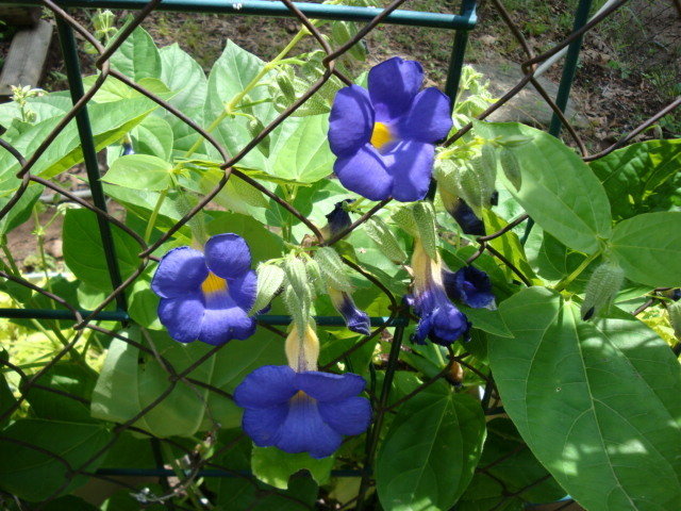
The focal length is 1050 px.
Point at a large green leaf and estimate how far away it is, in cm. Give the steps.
Location: (185, 399)
Edges: (94, 399), (283, 361)
Size in pixels = √((283 − 94)² + (399 − 361)²) = 193 px
Actual size ≈ 11.4 cm
Distance from the camera = focal length × actual size ÷ size in pixels = 1050 × 11.4 ÷ 193 = 62.0 cm
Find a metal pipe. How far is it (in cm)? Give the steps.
Location: (88, 152)
Edges: (61, 18), (122, 310)
Size in pixels = √((122 − 61)² + (310 − 18)²) = 298 px
Actual size ≈ 14.7 cm
Distance from the camera = focal length × actual size ÷ size in pixels = 1050 × 14.7 ÷ 298 = 51.8 cm
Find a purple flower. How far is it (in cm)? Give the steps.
Location: (388, 132)
Edges: (371, 199), (407, 61)
Size in pixels = √((407 − 371)² + (199 − 61)²) = 143 px
Actual size ≈ 6.7 cm
Distance from the camera = focal length × actual size ÷ size in pixels = 1050 × 6.7 ÷ 143 = 49.2 cm
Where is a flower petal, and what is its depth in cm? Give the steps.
Location: (350, 120)
Edges: (344, 154), (356, 85)
Size in pixels = √((356 − 344)² + (154 − 85)²) = 70 px
Actual size ≈ 3.2 cm
Distance from the camera = focal length × actual size ÷ size in pixels = 1050 × 3.2 ÷ 70 = 48.0 cm
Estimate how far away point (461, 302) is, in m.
0.567
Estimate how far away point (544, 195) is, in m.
0.549
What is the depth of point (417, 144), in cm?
50.2
